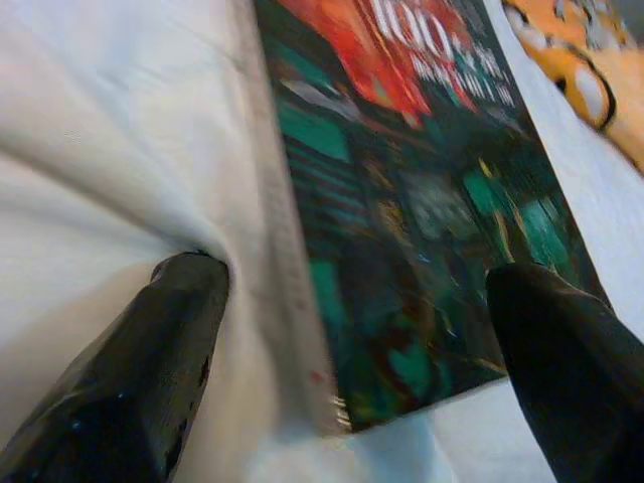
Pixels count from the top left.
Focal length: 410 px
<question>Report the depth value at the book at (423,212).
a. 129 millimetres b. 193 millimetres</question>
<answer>a</answer>
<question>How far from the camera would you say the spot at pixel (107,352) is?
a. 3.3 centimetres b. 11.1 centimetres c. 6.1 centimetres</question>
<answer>c</answer>
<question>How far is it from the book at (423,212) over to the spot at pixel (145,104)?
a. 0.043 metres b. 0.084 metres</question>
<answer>b</answer>
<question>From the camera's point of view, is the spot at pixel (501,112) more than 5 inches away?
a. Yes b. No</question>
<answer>a</answer>
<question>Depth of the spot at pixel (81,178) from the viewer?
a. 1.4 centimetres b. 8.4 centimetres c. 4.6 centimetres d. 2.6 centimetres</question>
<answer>b</answer>
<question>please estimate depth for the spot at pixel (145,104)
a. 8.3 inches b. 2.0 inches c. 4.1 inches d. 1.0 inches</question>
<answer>c</answer>
